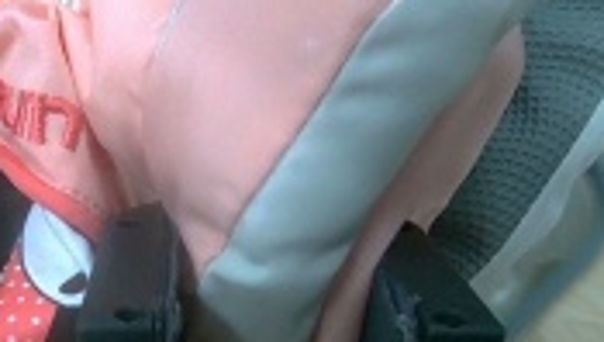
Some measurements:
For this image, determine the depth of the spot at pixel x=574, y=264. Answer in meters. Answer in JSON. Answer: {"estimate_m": 0.249}
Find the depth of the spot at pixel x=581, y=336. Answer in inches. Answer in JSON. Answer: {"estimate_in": 12.8}
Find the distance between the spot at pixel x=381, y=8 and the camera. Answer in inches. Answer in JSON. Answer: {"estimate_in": 2.9}
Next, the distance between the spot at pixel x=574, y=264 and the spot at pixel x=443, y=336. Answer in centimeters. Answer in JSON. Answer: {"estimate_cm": 18.9}
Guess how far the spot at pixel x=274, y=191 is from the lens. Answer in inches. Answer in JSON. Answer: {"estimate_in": 3.0}
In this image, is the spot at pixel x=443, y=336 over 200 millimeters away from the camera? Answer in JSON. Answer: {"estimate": false}
